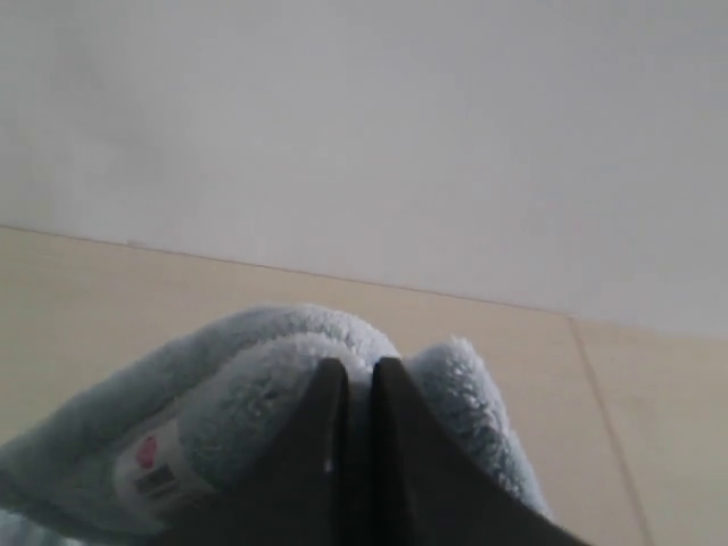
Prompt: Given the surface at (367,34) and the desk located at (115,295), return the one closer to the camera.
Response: the surface at (367,34)

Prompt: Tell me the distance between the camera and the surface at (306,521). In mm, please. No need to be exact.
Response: 63 mm

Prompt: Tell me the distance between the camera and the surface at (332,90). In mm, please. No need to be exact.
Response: 561 mm

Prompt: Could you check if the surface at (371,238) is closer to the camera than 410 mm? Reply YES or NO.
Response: NO

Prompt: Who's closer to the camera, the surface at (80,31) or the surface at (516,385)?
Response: the surface at (80,31)

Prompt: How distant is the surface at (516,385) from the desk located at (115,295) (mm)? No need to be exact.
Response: 458 mm

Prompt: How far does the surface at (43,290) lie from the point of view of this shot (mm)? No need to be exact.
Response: 611 mm

